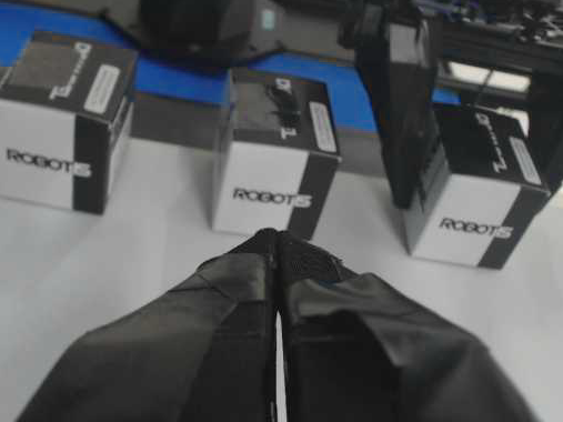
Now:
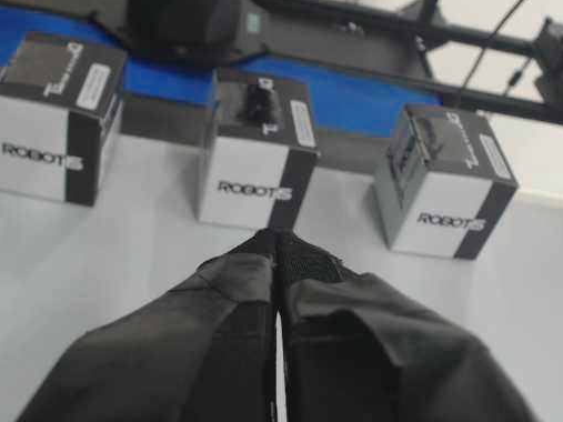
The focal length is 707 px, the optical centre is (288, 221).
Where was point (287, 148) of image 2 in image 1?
[306, 153]
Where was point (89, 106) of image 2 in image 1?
[97, 109]
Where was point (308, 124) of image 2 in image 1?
[328, 128]
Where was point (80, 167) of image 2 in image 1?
[88, 173]
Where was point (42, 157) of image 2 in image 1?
[48, 163]
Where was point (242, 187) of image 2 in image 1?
[259, 194]
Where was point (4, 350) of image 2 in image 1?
[8, 369]
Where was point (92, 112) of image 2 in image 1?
[101, 116]
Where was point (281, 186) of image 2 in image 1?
[300, 192]
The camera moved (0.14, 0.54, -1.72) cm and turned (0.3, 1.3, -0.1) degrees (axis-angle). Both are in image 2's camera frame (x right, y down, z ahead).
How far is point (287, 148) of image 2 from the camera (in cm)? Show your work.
In image 1: (306, 153)
Lens distortion: small
Without the rotation = (306, 153) rotated by (-0.3, -1.3, 0.1) degrees = (290, 157)
Disparity in y = 157 − 148 = 9 px, too small to triangulate
Depth ≈ 32.0 cm
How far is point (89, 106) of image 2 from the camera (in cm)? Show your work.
In image 1: (97, 109)
Lens distortion: small
Without the rotation = (97, 109) rotated by (-0.3, -1.3, 0.1) degrees = (80, 112)
Disparity in x = 80 − 89 = -9 px, too small to triangulate
Depth ≈ 30.6 cm
